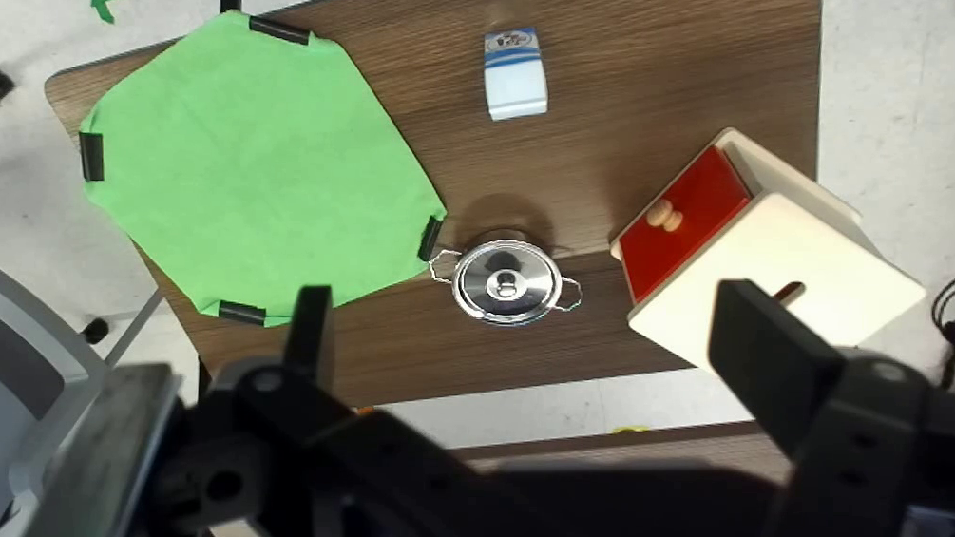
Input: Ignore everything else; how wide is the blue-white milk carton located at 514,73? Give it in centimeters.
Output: The blue-white milk carton located at 514,73: about 4.2 cm.
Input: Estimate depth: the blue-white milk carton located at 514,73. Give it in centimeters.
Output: 48.6 cm.
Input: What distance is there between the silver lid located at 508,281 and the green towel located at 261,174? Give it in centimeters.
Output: Close to 25.3 cm.
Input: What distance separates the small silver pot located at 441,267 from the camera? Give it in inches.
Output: I'd say 27.0 in.
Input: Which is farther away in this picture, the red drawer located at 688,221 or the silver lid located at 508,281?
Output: My answer is the silver lid.
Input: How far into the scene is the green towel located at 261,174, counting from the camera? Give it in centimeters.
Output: I'd estimate 64.3 cm.
